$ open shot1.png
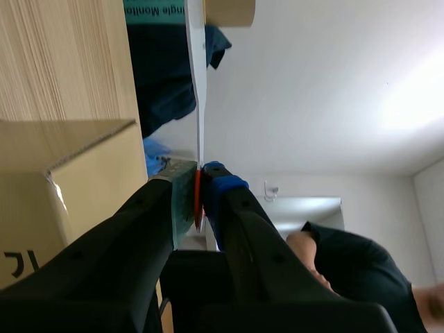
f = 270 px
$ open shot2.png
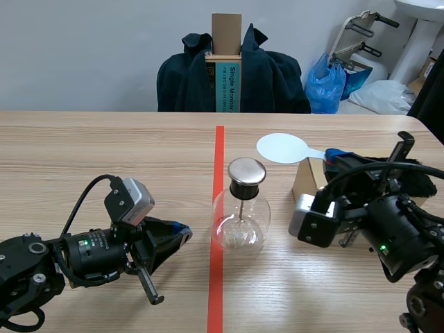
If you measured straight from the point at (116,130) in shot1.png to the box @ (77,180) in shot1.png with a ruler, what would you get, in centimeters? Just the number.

5

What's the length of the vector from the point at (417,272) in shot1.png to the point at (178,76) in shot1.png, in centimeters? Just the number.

257

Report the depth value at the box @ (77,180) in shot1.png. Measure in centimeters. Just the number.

13

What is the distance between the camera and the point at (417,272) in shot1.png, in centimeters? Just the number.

218

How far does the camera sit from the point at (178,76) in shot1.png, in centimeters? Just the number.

51

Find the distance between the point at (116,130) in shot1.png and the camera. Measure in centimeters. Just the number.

17

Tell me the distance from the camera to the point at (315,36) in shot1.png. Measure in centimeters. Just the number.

107

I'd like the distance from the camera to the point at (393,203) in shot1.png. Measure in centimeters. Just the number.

237

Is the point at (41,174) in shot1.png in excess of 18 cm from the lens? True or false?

False

